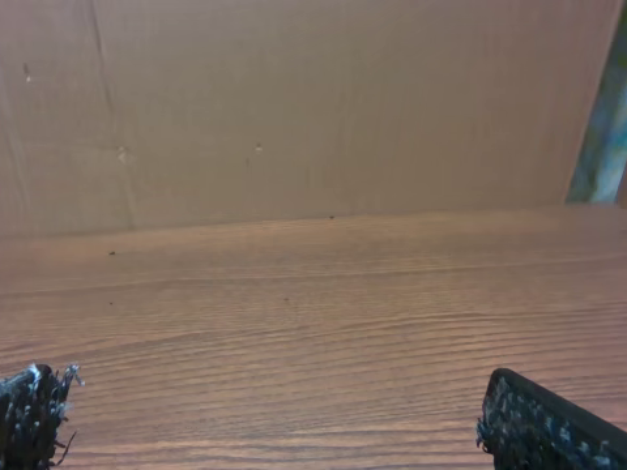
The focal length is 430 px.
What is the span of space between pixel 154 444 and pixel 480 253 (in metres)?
0.42

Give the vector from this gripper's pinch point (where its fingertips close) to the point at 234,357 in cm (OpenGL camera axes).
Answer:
(-6.2, -7.3, -27.5)

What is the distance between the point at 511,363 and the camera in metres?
0.36

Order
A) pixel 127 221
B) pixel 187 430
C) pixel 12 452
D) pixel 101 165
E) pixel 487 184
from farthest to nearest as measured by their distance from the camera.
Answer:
pixel 487 184 → pixel 127 221 → pixel 101 165 → pixel 187 430 → pixel 12 452

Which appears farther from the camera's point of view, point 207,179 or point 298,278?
point 207,179

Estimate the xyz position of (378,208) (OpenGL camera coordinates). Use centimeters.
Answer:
(9.6, 4.1, -65.2)

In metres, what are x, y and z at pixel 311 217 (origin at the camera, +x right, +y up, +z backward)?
(-0.004, 0.027, -0.645)

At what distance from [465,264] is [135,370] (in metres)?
0.38

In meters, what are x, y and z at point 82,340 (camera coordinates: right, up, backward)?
(-0.221, -0.101, -0.388)

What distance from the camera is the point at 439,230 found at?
0.60 meters

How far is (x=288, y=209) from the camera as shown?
0.63 m

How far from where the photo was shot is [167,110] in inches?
21.84

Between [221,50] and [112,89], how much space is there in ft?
0.50

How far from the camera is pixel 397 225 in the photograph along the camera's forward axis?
2.023 feet

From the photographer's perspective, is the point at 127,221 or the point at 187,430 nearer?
the point at 187,430

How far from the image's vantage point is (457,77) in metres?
0.59

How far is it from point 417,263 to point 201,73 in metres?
0.36

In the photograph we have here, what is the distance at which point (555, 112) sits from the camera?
62.7cm

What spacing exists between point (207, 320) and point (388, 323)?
178 millimetres

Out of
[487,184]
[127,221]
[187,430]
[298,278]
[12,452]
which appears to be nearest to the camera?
[12,452]

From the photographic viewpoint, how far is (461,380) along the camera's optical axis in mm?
347

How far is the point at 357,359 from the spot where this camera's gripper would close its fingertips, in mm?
286

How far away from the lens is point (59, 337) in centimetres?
39.2

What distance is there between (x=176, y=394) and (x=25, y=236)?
431mm

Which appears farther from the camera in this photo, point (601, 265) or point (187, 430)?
point (601, 265)

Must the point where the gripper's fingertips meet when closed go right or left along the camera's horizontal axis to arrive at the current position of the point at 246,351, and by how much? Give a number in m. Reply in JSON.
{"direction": "left", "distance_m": 0.053}

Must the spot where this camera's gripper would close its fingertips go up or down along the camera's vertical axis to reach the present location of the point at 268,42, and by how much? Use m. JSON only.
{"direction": "up", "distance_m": 0.281}
